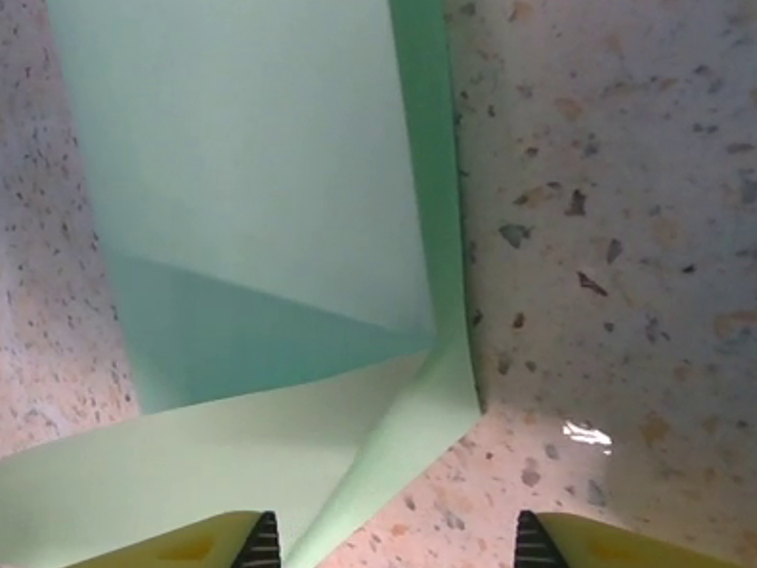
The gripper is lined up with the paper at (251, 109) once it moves 1.0in to the left and 1.6in up.
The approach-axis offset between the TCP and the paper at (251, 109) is 2.2in.
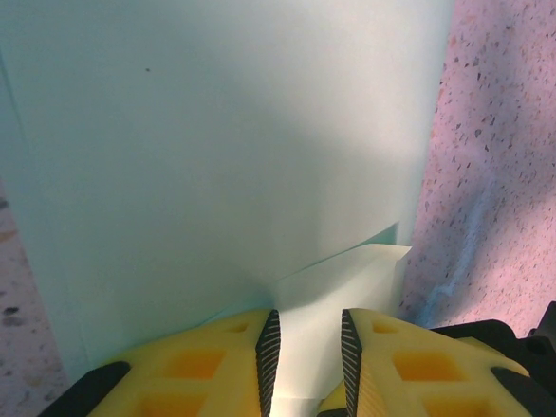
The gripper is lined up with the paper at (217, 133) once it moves 0.7in to the left and 2.0in up.
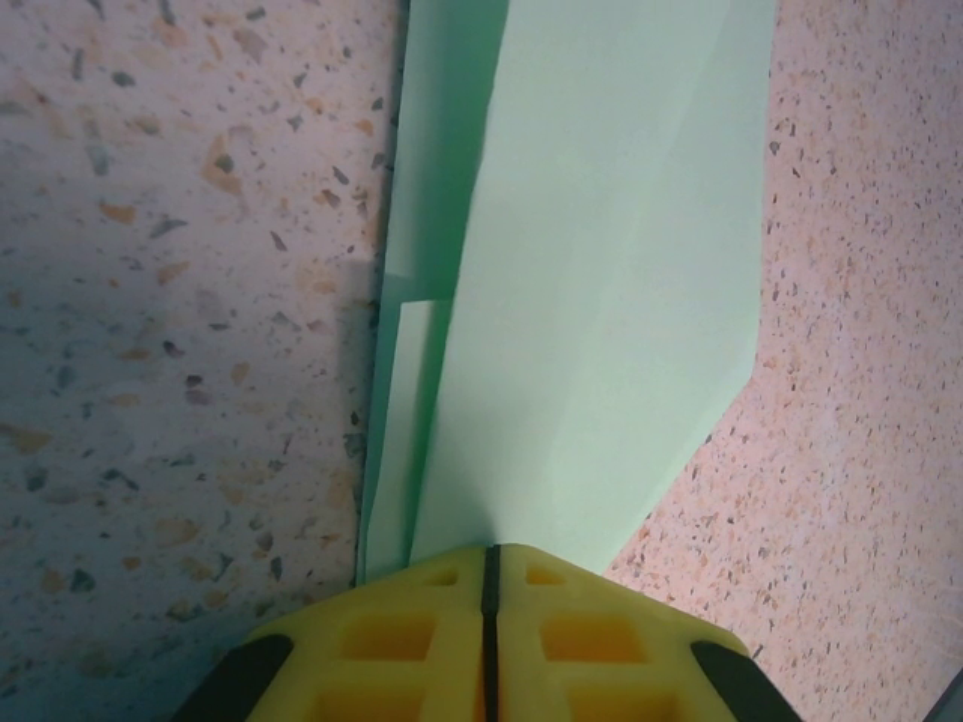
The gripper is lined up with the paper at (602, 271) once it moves 0.7in to the right and 1.6in up.
